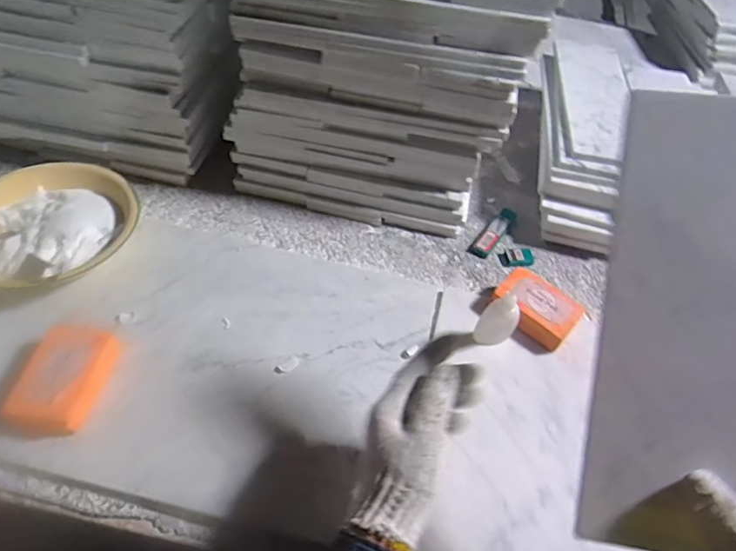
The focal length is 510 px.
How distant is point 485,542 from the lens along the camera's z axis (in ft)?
1.417

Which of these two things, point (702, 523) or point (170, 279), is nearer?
point (702, 523)

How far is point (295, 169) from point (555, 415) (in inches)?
16.96

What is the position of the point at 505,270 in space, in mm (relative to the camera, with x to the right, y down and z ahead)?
(179, -6, 645)

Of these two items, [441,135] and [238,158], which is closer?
[441,135]

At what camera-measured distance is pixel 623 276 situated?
0.334 m

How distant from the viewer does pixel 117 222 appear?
1.986 feet

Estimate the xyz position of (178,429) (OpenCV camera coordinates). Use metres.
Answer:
(-0.178, 0.146, 0.487)

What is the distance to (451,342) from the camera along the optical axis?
1.844 ft

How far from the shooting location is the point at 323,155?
636 millimetres

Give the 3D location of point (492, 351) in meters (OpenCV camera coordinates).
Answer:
(0.138, 0.084, 0.548)

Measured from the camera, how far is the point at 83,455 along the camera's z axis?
1.515 ft

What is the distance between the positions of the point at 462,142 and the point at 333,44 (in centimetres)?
17.8

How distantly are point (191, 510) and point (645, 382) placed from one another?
379mm

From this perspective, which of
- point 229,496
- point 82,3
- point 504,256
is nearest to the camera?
point 229,496

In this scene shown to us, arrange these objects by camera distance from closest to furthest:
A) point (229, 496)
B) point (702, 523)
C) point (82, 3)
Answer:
point (702, 523) → point (229, 496) → point (82, 3)

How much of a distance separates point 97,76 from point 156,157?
4.43 inches

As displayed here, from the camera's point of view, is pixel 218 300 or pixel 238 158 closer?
pixel 218 300

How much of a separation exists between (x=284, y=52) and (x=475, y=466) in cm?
46.5

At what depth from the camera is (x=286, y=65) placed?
55.6 cm

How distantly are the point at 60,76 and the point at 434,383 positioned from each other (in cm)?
56.1

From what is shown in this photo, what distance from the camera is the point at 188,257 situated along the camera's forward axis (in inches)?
24.17

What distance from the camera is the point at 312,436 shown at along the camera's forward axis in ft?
1.565
